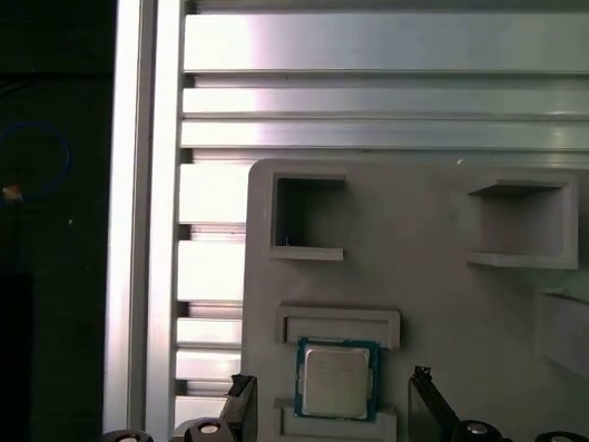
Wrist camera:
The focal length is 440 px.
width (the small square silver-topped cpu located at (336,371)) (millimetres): 31
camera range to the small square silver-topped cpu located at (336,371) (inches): 7.9
